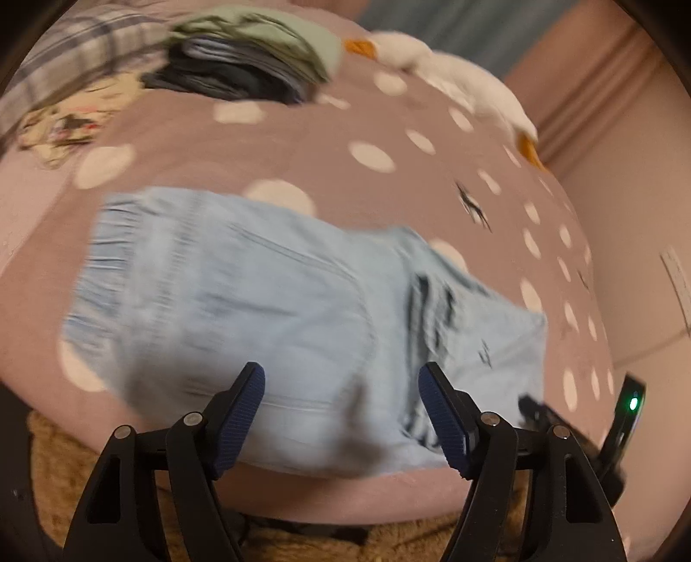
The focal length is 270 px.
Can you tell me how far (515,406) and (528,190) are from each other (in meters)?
0.634

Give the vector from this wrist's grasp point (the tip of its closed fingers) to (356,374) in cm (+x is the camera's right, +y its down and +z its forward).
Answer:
(0.8, 1.7, 3.9)

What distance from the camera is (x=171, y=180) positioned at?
188 millimetres

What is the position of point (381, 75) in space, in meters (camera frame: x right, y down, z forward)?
(0.080, -0.481, 0.433)

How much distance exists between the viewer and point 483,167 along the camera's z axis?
0.523 metres

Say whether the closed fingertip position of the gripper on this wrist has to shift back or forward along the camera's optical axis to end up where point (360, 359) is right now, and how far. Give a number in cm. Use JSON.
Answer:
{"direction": "forward", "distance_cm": 4.4}

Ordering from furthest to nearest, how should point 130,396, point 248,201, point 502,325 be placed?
point 502,325, point 248,201, point 130,396

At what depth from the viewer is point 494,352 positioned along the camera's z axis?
249 mm

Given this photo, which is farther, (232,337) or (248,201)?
(248,201)

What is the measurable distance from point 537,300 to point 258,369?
17.71 inches

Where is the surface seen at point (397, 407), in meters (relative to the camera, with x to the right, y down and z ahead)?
(0.037, 0.079, 0.176)

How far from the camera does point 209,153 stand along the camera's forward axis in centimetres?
21.9

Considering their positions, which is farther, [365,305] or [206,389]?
[365,305]

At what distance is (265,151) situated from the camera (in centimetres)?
25.2

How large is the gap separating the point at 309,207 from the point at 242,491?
23.5 centimetres

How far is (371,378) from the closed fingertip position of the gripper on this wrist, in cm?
5.2

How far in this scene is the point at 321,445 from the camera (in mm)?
141

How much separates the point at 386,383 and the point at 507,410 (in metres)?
0.159

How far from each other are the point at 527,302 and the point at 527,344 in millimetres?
117

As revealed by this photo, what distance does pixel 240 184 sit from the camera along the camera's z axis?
0.715 feet

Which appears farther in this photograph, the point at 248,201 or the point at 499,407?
the point at 499,407

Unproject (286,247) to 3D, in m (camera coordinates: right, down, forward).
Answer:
(-0.040, -0.033, 0.179)

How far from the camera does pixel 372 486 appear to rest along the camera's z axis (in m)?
0.149

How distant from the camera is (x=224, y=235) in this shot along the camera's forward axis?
0.156 metres

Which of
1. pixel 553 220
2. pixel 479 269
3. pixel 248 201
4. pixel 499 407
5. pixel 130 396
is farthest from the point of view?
pixel 553 220

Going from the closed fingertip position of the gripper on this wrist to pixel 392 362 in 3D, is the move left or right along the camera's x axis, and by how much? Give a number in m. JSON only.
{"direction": "right", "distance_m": 0.035}

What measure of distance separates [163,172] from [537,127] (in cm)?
171.0
